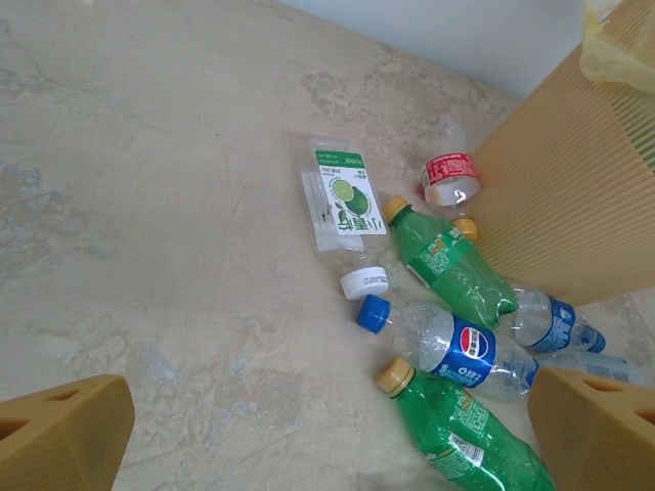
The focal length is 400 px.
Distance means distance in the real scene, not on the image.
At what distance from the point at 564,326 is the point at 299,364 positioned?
29.0cm

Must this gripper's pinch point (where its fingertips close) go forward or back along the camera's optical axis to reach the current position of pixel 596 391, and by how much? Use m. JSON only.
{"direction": "back", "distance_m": 0.018}

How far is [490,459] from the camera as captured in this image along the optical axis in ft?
1.01

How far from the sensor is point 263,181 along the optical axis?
39.0cm

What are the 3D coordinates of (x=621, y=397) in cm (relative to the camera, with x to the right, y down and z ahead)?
(5.5, 2.9, 7.3)

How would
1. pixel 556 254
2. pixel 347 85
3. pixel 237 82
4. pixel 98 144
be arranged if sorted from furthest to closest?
pixel 347 85 > pixel 237 82 > pixel 556 254 > pixel 98 144

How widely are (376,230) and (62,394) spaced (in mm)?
304

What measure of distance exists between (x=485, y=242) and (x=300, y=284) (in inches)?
8.54

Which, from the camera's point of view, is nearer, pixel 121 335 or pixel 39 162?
pixel 121 335

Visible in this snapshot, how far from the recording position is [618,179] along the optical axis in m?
0.32

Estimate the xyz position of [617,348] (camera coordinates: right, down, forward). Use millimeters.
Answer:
(380, 136, 509)

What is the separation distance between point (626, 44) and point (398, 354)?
308 millimetres

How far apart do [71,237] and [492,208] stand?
39.6 centimetres

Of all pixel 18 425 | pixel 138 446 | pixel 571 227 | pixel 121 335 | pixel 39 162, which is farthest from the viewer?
pixel 571 227

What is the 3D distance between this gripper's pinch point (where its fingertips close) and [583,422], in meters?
0.05

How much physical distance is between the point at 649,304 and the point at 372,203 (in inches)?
19.94

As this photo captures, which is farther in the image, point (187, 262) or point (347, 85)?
point (347, 85)

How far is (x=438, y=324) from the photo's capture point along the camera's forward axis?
1.099ft

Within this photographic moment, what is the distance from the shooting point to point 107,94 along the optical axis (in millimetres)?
359

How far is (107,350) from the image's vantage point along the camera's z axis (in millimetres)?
269

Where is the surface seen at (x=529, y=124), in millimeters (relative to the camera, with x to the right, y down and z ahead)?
(212, -122, 408)

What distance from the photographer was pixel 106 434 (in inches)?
3.36

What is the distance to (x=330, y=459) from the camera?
0.978 feet

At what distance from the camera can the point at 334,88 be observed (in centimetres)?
50.3

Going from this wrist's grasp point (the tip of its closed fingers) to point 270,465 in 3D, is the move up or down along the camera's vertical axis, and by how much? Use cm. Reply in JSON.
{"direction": "down", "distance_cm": 12.3}

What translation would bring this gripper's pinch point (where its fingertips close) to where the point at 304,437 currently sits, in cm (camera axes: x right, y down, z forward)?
(-1.5, 11.2, 20.4)

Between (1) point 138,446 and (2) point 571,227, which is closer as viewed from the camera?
(1) point 138,446
